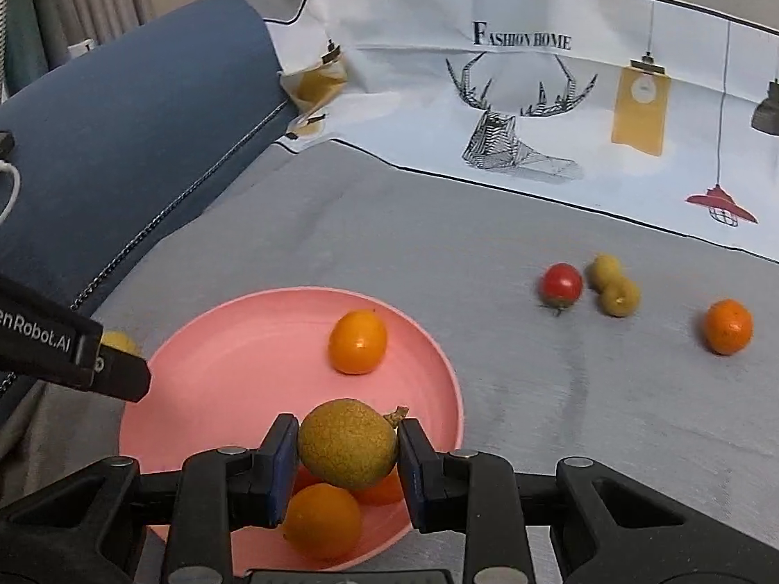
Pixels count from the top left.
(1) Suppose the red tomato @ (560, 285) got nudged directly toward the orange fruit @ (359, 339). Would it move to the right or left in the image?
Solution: Left.
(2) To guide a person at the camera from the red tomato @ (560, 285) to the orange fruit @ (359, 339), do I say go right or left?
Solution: Left.
